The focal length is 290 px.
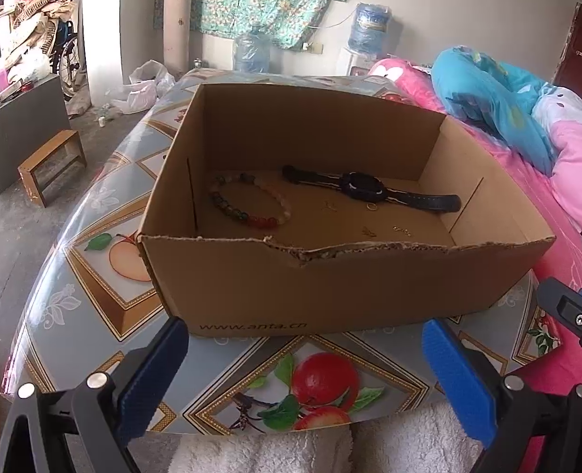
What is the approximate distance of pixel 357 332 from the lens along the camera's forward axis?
0.222 m

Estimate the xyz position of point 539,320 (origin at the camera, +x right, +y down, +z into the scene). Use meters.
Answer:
(0.275, 0.093, 0.223)

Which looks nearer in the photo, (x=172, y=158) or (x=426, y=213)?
(x=172, y=158)

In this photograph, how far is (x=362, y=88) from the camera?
2.101 feet

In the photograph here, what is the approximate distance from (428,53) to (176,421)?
99.16 inches

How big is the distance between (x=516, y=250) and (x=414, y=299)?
0.281 feet

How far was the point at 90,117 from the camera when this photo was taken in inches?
53.44

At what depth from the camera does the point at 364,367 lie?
0.202 metres

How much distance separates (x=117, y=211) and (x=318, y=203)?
0.223 m

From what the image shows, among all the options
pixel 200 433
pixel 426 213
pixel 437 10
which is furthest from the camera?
pixel 437 10

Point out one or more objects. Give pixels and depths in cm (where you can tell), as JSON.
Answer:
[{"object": "multicoloured bead bracelet", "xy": [250, 205]}, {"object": "black wristwatch", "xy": [363, 186], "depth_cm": 32.9}, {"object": "open cardboard box", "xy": [340, 287], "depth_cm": 16.3}]

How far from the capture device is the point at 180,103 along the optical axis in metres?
0.468

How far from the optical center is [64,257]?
222 millimetres

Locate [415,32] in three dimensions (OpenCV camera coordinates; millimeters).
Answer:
(918, -1554, 1648)

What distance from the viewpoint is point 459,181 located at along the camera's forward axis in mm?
296

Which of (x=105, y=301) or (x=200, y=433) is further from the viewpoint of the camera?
(x=105, y=301)

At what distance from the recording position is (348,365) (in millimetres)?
201

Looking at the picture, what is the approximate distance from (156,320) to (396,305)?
0.598 ft
